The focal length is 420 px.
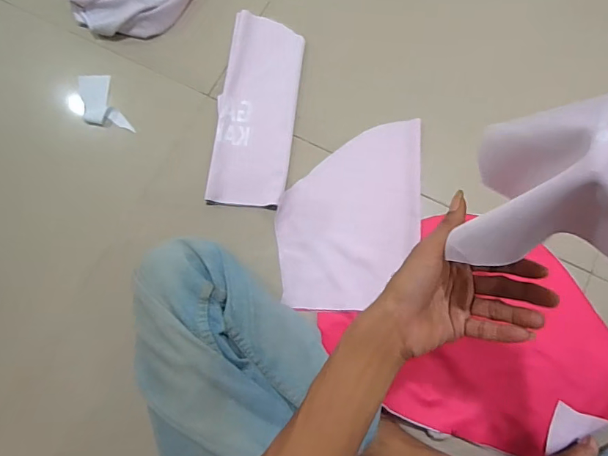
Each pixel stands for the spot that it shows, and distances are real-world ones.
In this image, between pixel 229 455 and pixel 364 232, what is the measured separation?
0.300 metres

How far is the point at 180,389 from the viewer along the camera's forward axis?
0.436m

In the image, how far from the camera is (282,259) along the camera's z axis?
565 mm

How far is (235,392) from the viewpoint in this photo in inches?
17.41

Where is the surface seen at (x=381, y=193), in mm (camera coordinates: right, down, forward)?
(108, -47, 569)

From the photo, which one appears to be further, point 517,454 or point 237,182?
point 237,182

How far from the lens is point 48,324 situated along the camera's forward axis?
595 millimetres

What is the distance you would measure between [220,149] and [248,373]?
1.029ft

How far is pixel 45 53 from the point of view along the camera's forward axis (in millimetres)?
771

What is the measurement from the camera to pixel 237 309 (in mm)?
467

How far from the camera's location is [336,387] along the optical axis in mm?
330

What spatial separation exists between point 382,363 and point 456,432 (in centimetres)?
23.5

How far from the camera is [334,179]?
0.581 meters

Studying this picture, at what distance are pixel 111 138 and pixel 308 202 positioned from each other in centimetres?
30.5

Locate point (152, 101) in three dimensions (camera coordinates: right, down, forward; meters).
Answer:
(-0.224, -0.190, 0.652)

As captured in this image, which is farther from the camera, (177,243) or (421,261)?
(177,243)

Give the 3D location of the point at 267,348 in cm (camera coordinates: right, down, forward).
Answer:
(-3.8, 13.1, 46.2)

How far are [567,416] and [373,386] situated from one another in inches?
12.73

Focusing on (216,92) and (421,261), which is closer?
(421,261)

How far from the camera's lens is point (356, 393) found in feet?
1.076

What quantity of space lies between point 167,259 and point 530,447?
1.553 feet

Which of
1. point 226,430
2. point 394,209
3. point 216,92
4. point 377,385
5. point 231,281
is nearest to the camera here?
point 377,385

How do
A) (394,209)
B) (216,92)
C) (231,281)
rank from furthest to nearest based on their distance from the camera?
1. (216,92)
2. (394,209)
3. (231,281)
